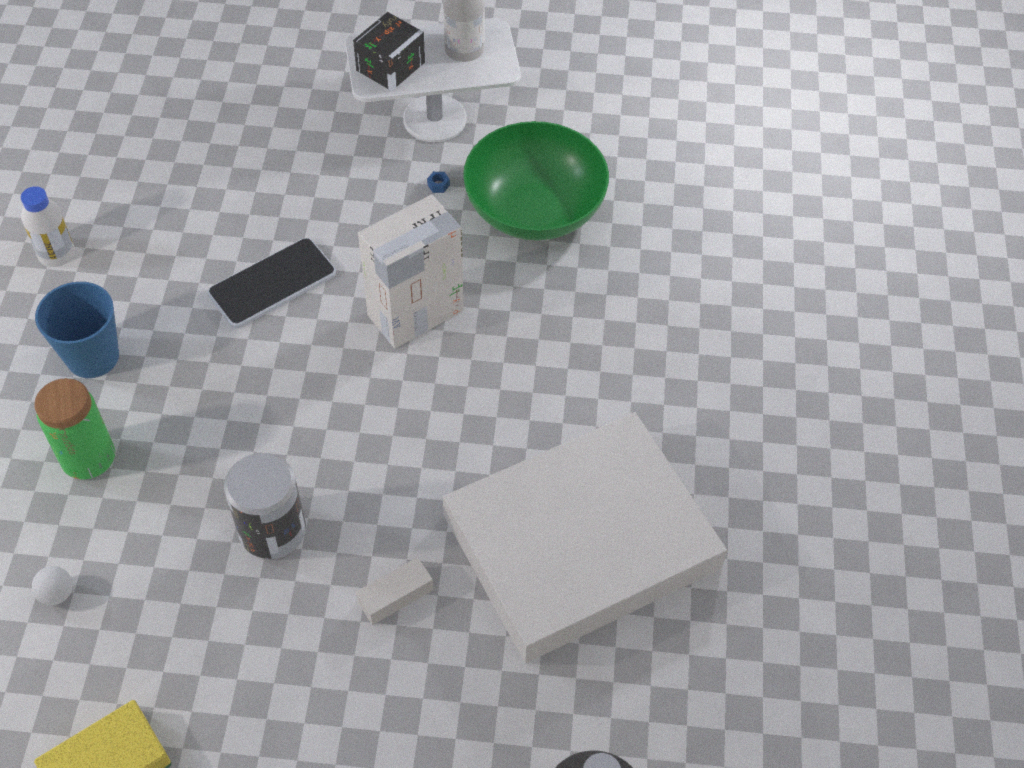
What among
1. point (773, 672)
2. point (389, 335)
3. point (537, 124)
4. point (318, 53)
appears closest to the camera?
point (773, 672)

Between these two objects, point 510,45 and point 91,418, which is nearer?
point 91,418

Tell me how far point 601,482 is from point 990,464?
459 mm

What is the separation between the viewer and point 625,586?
145.0 cm

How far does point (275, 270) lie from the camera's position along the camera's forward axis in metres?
1.723

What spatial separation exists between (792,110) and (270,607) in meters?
0.986

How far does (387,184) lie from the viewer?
71.50 inches

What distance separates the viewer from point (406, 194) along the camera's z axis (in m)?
1.807

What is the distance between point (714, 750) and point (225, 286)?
31.70 inches

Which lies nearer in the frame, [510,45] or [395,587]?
[395,587]

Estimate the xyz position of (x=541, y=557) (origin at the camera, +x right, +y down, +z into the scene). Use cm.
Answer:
(3.1, 18.4, 146.7)

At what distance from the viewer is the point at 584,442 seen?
1547mm

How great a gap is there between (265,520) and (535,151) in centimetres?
65.6

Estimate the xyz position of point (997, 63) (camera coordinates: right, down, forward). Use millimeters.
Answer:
(688, -454, 1961)

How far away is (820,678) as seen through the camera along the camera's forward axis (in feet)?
4.741

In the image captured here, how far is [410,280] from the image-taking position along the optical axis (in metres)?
1.585

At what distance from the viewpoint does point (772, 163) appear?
72.74 inches
